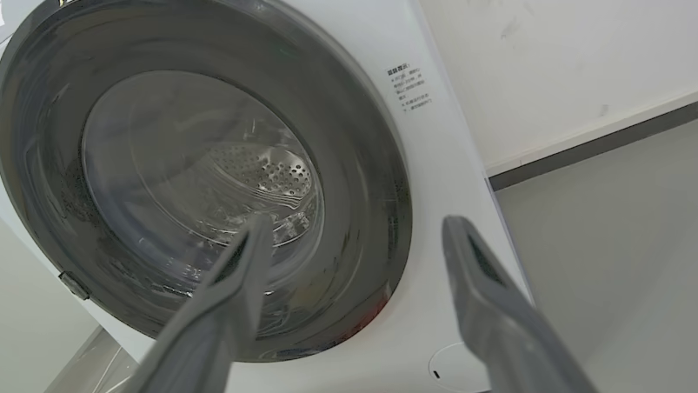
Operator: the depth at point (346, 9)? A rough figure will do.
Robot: Depth: 40 cm.
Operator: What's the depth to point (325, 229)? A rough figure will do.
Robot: About 50 cm.
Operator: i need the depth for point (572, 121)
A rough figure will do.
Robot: Close to 101 cm.
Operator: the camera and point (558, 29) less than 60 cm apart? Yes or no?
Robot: no
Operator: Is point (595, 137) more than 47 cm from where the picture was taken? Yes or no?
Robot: yes
